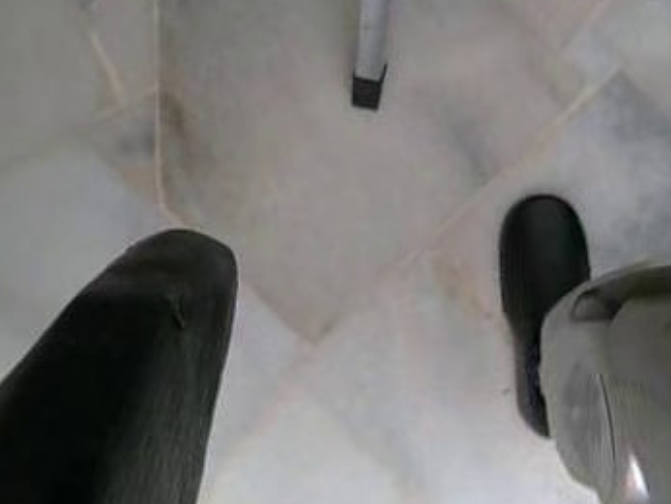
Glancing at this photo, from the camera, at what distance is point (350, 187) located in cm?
62.1

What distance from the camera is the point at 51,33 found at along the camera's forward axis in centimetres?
63.5

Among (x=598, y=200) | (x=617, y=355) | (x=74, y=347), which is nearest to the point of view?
(x=74, y=347)

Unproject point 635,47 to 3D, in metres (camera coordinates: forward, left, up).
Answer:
(0.591, -0.235, 0.160)

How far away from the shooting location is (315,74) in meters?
0.62

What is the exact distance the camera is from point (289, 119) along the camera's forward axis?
622 millimetres

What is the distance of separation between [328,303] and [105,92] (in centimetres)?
24.2

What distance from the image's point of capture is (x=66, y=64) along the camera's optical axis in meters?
0.64

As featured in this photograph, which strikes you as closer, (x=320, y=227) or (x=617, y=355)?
(x=617, y=355)

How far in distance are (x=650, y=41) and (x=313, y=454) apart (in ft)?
1.38

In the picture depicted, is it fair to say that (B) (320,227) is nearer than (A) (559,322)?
No

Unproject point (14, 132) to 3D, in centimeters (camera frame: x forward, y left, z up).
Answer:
(64.5, 25.2, 9.5)

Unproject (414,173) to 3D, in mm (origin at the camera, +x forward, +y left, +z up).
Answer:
(615, -63, 62)

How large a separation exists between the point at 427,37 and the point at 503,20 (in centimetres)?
6.1

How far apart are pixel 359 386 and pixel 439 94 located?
23.9 centimetres

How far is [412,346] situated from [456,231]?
0.10 meters

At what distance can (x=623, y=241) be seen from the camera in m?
0.60

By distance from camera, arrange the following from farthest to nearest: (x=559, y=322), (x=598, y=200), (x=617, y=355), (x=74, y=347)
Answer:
(x=598, y=200)
(x=559, y=322)
(x=617, y=355)
(x=74, y=347)

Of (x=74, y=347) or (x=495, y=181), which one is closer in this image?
(x=74, y=347)

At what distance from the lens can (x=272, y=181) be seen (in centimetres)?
62.7

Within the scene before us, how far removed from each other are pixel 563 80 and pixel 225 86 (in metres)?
0.26

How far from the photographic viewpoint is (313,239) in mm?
627

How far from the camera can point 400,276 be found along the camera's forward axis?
62.2 centimetres
